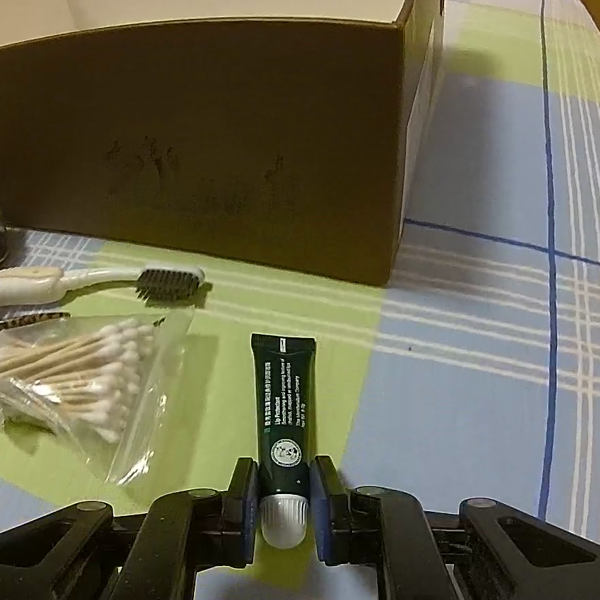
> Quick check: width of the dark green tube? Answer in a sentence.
My estimate is 0.7 inches.
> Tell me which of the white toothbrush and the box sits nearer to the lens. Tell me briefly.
Closer: the box
